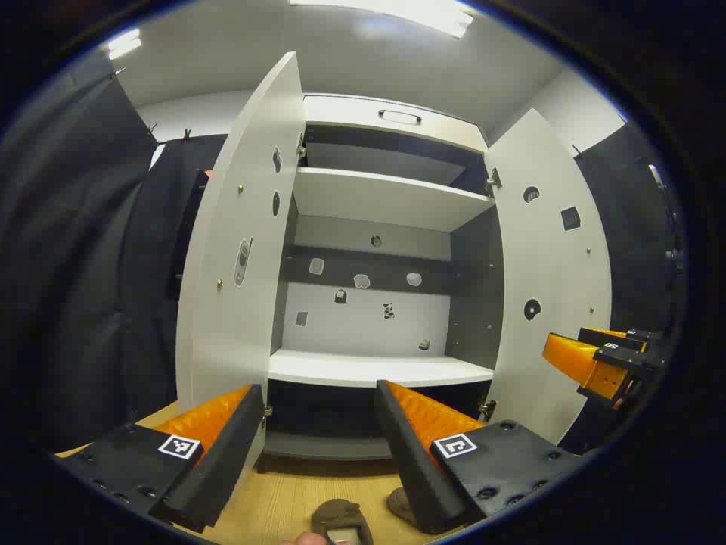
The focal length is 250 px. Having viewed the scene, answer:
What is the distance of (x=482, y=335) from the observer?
56.4 cm

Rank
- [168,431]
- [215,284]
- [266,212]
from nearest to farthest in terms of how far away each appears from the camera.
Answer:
[168,431] → [215,284] → [266,212]

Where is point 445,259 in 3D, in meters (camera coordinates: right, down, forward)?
(0.290, -0.052, 0.817)

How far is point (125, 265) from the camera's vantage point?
679 mm

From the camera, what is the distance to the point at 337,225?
2.493 ft

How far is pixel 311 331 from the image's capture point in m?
0.705

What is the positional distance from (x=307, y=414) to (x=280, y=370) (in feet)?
0.931

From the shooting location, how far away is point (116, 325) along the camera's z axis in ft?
1.976

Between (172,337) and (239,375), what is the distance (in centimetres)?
84.4

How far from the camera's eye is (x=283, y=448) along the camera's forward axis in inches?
14.40

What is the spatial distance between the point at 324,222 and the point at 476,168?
0.535 metres

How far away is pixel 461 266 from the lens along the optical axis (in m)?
0.735

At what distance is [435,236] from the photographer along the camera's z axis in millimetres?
819

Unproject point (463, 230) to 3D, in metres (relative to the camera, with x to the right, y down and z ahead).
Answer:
(0.336, -0.153, 0.737)

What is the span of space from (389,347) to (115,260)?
1.206 meters

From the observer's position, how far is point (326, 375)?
414 mm

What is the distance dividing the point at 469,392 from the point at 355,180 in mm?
693

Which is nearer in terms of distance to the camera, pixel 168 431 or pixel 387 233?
pixel 168 431

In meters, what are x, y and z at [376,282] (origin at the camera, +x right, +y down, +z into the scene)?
(0.042, 0.036, 0.759)

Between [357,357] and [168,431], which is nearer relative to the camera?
[168,431]

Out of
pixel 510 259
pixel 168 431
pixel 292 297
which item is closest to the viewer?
pixel 168 431

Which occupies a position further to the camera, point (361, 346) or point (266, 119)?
point (361, 346)

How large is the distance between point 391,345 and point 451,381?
0.331 meters
